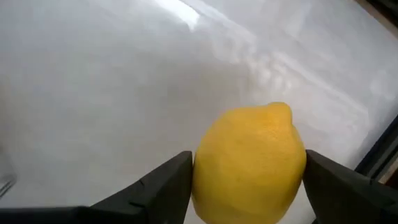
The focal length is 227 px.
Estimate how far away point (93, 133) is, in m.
0.202
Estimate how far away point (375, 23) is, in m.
0.211
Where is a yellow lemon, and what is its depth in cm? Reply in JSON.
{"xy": [249, 167], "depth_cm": 8.8}
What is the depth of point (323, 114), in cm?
23.4
